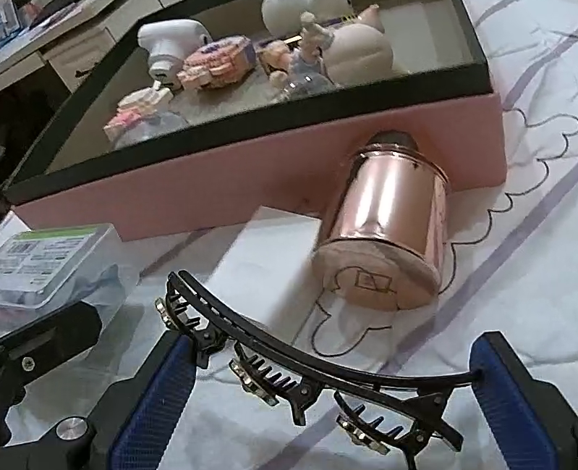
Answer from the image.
From this vantage point, how far off is the spot at pixel (237, 85)? Give it in cm. No need to be exact. Number only. 32
Tell me how far into the scene the spot at pixel (153, 101) sits, measured from the camera. Give it in cm. No need to be exact. Number only. 31
Which is further off, the spot at pixel (454, 403) or the spot at pixel (158, 441)? spot at pixel (454, 403)
